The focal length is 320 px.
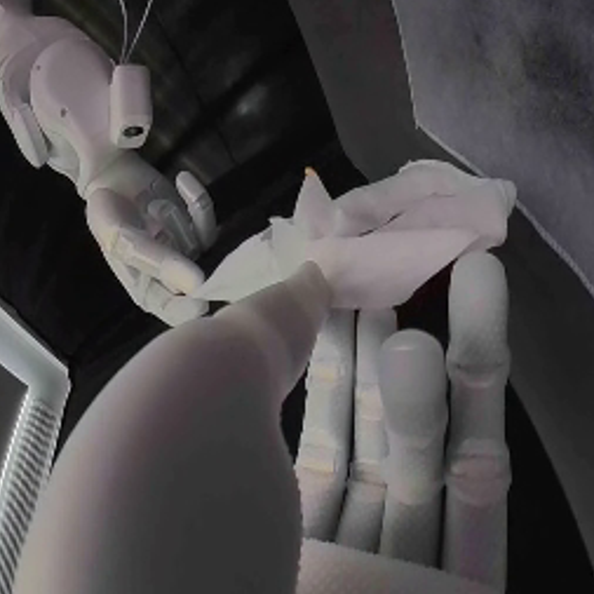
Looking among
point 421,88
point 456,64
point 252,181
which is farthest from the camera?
point 252,181

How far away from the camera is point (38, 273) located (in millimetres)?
1105

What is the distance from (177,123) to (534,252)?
107.6 centimetres

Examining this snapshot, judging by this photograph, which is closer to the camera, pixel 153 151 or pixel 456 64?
pixel 456 64

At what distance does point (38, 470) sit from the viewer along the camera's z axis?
1036 mm

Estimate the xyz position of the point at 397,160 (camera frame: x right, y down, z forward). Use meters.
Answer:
(0.130, -0.144, 0.400)

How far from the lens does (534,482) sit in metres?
0.222

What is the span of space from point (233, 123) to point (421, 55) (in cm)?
90.5

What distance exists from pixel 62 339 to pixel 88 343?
0.151m

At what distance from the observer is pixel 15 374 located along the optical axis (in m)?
1.091

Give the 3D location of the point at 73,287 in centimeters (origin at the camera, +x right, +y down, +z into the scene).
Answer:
(-95.0, -7.7, 117.3)

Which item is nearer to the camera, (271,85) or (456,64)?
(456,64)

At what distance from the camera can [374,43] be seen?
310mm

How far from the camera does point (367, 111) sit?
43.4 cm

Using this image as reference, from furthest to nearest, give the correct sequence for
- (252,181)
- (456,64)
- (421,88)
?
(252,181)
(421,88)
(456,64)

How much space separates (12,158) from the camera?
0.847 metres

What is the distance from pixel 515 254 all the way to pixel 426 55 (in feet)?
0.459

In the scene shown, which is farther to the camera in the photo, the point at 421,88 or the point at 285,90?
the point at 285,90

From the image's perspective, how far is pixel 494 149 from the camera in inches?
7.70

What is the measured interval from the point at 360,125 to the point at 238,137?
2.206 ft

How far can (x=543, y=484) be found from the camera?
0.215 meters

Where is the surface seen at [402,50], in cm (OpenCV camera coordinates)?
(9.7, -18.3, 26.2)

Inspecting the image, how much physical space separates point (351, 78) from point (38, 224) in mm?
1203
